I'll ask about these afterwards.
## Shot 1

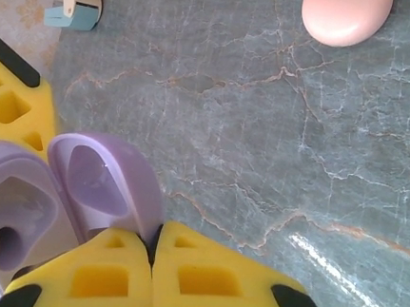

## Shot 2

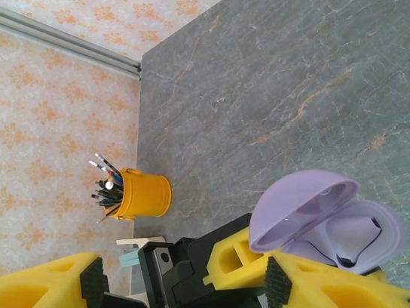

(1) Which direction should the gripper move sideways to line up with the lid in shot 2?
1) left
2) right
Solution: 2
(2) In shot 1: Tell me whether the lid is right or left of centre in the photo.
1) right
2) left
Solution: 2
